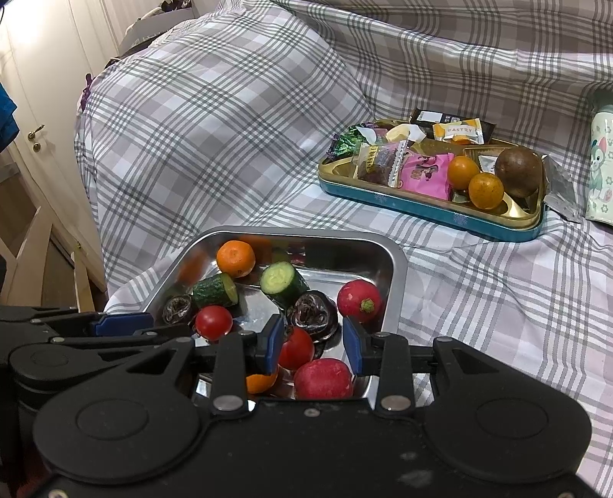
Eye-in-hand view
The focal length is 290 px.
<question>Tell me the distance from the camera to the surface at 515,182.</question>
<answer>25.3 centimetres</answer>
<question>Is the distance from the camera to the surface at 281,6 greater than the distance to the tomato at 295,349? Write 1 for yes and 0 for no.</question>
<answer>1</answer>
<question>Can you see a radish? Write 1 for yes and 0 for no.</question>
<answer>1</answer>
